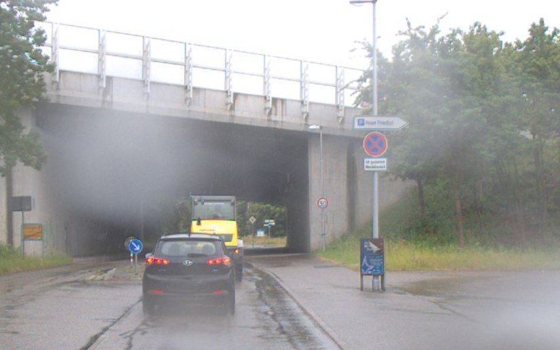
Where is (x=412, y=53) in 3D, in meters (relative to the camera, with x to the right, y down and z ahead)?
(7.01, -6.13, 58.91)

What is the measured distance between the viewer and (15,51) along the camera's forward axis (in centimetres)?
4366

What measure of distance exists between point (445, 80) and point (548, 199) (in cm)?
1879

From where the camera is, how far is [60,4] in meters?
44.0

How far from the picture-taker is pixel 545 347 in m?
14.4

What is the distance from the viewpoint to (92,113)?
5625 centimetres

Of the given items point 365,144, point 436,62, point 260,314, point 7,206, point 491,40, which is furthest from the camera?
point 491,40

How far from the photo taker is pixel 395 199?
2617 inches

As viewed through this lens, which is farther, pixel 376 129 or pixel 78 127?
pixel 78 127

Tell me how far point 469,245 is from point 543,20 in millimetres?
11058

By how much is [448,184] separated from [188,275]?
3699 centimetres

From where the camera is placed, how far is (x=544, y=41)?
169 ft

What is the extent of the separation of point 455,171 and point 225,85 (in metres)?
16.0

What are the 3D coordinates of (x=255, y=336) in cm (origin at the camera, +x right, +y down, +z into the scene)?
(-36, 222, 1579)

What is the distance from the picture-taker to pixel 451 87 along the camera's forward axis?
157 ft

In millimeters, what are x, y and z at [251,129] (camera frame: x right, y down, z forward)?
(-1645, -2401, 61814)

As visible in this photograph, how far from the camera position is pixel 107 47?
54.6m

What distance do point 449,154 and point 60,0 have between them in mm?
19453

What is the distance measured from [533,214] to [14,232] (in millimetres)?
27928

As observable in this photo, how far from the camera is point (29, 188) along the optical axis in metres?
53.0

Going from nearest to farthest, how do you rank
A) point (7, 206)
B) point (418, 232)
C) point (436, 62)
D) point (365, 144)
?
1. point (365, 144)
2. point (436, 62)
3. point (7, 206)
4. point (418, 232)

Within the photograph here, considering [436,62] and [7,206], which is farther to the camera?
[7,206]

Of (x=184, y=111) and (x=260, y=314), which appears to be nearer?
(x=260, y=314)
